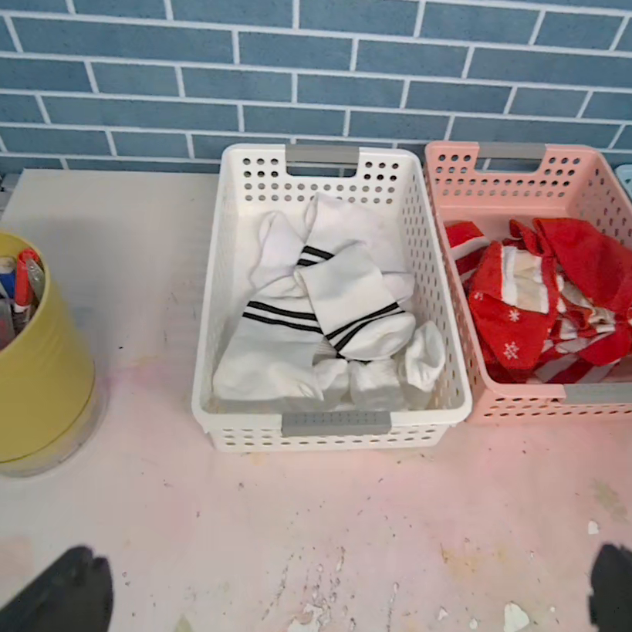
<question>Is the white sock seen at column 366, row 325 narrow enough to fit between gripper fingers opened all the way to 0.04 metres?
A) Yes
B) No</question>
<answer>B</answer>
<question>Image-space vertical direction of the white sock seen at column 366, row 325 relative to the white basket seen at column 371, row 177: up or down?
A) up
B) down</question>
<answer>B</answer>
